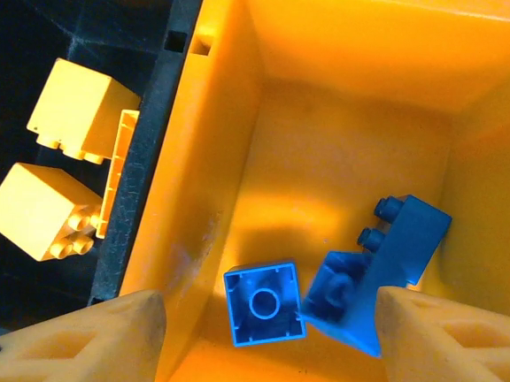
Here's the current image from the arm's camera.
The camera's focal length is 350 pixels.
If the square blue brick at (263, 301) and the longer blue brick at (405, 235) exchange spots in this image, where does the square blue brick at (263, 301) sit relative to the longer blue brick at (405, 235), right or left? Right
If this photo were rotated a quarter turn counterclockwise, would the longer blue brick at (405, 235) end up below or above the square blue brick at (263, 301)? Above
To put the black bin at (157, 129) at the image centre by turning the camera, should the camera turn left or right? Left
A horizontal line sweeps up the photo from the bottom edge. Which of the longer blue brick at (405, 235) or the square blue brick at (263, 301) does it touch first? The square blue brick
